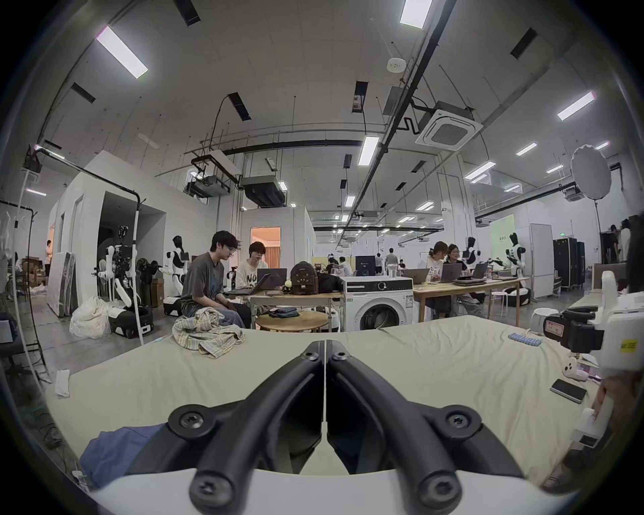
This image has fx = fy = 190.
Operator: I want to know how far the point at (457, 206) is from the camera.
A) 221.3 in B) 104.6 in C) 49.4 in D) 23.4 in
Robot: A)
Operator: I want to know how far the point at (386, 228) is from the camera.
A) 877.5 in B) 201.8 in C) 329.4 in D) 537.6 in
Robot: C)
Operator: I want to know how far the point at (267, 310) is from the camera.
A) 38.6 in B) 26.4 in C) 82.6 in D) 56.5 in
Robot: C)
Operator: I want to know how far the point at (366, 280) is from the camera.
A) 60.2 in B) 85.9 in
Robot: A)
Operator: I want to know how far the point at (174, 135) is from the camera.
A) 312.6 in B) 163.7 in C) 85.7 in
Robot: B)
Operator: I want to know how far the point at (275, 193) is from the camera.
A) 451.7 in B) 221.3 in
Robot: B)
